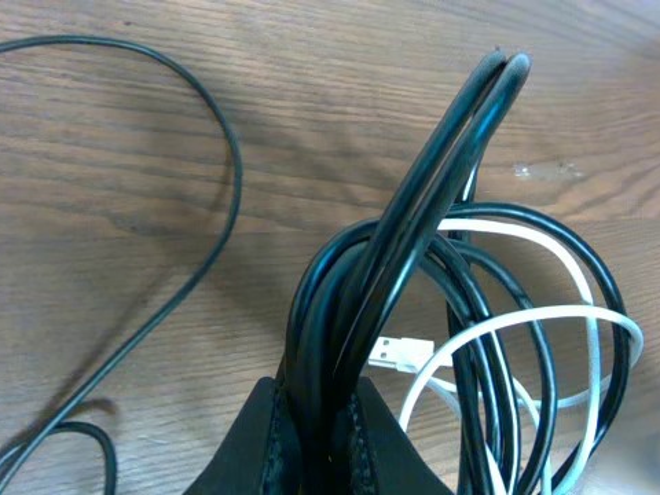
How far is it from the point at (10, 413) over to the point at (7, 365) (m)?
0.021 m
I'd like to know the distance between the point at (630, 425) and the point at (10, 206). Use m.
0.451 m
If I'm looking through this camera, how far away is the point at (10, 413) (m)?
0.193 m
